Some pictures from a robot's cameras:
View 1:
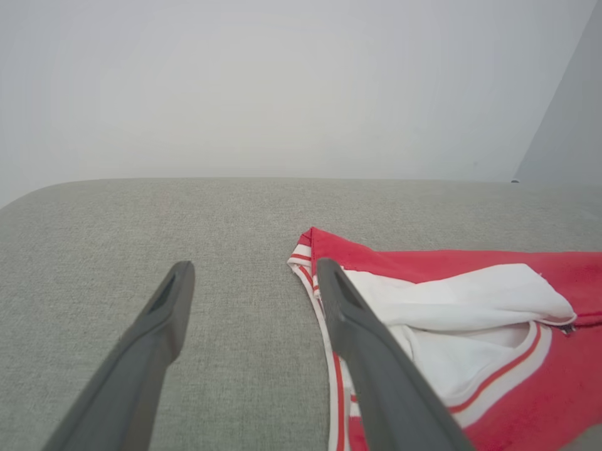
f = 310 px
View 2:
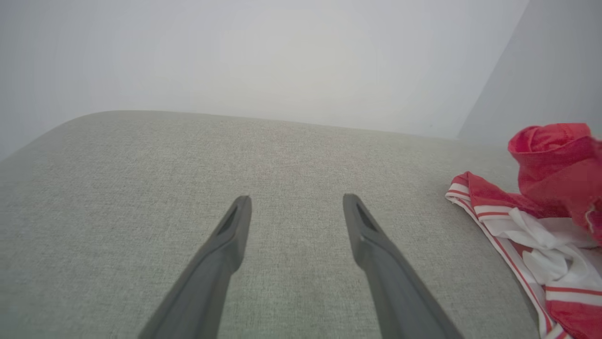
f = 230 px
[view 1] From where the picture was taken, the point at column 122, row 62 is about 510 millimetres away.
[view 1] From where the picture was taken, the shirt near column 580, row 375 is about 188 millimetres away.
